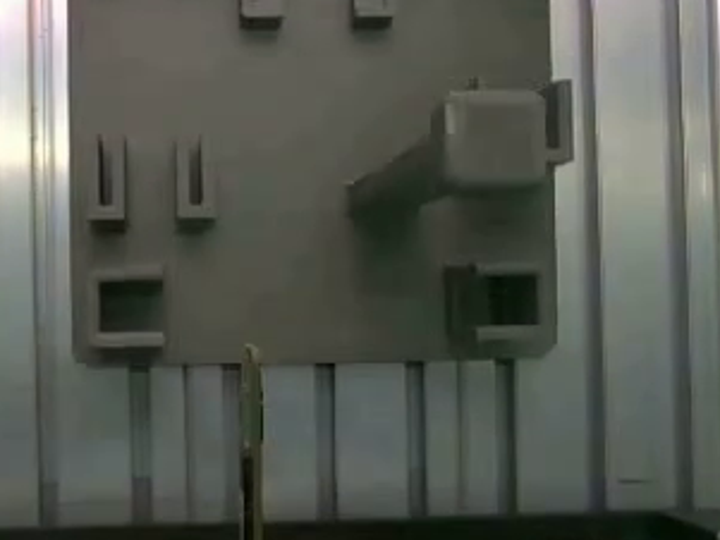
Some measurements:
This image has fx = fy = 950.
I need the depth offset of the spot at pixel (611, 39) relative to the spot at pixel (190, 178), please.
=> about 0.060 m
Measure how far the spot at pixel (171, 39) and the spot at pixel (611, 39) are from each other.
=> about 0.195 m
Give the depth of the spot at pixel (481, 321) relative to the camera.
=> about 0.406 m
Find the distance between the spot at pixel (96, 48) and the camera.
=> about 0.390 m
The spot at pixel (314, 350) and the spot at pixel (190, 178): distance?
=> about 0.090 m
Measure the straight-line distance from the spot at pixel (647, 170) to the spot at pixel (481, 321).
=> about 0.107 m
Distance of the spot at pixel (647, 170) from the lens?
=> about 0.445 m
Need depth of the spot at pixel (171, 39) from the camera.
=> about 0.397 m
